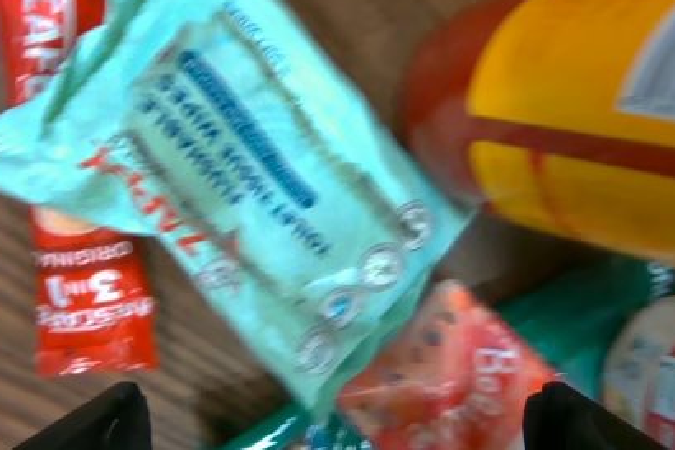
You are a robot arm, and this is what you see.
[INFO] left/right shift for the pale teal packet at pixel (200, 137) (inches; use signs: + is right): -1.2
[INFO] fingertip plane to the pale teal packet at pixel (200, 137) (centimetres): 4.4
